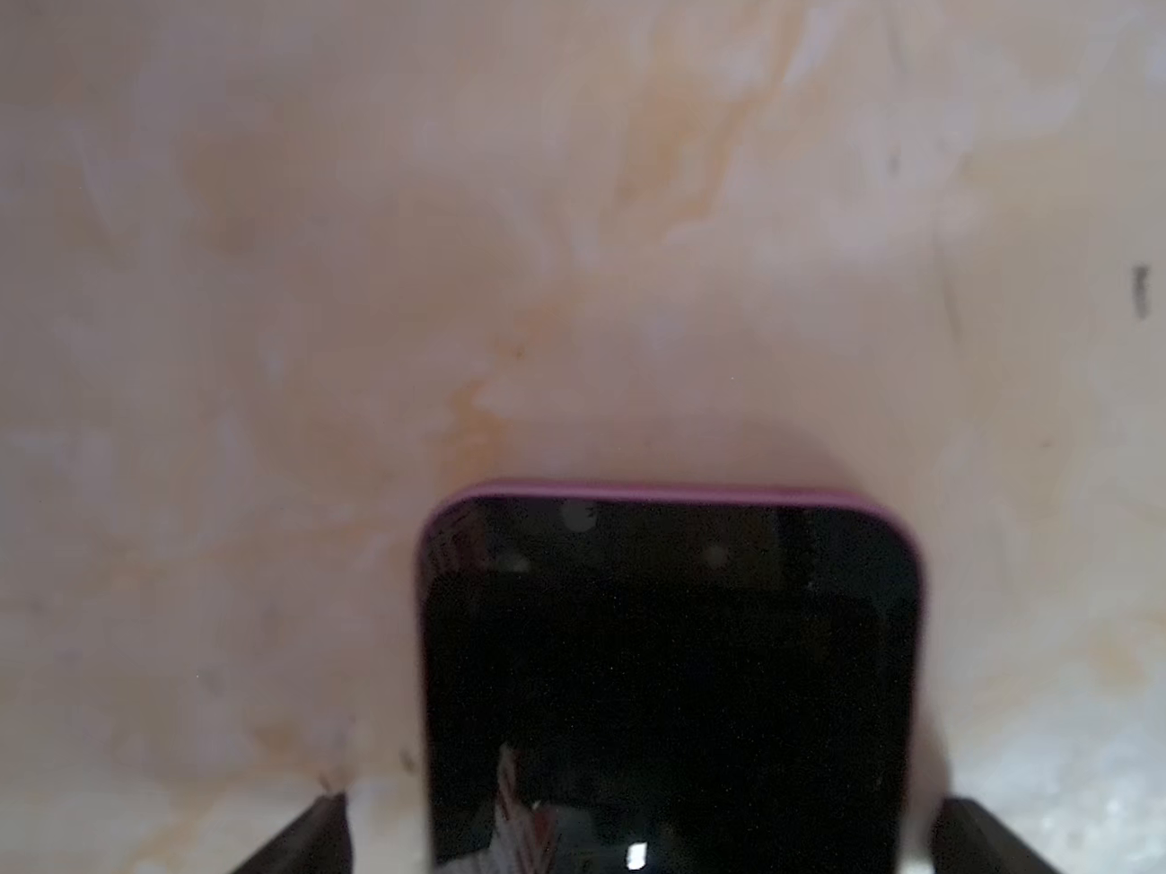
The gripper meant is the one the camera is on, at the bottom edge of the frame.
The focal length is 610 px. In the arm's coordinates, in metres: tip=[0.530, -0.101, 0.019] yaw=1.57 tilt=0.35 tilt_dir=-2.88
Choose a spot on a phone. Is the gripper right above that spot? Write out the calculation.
Phone: at (672, 644)
Where the gripper would land: (637, 835)
Error right in the image: about 0.006 m
Error up in the image: about 0.030 m
Image right, in the arm's axes = (cos(yaw), sin(yaw)) = (cos(1.57), sin(1.57)) = (0.001, 1.000)
Image up, in the arm's axes = (-sin(yaw), cos(yaw)) = (-1.000, 0.001)
Move = error right * image right + error up * image up = 0.006 * (0.001, 1.000) + 0.030 * (-1.000, 0.001) = (-0.030, 0.006) m
New position = tip + move = (0.530, -0.101) + (-0.030, 0.006) = (0.500, -0.095) m
Distance to move = sqrt((-0.030)^2 + 0.006^2) = 0.031 m
Lined up (within 0.02 m)? 0.031 >= 0.02, so no
